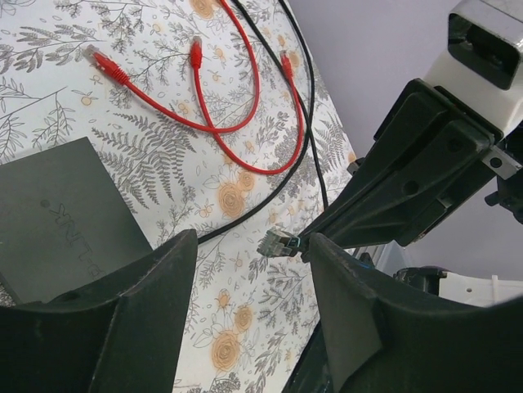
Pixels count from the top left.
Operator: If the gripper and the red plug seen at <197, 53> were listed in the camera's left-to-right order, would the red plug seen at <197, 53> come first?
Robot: yes
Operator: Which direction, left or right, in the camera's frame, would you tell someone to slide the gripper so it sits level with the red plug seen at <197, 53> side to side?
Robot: left
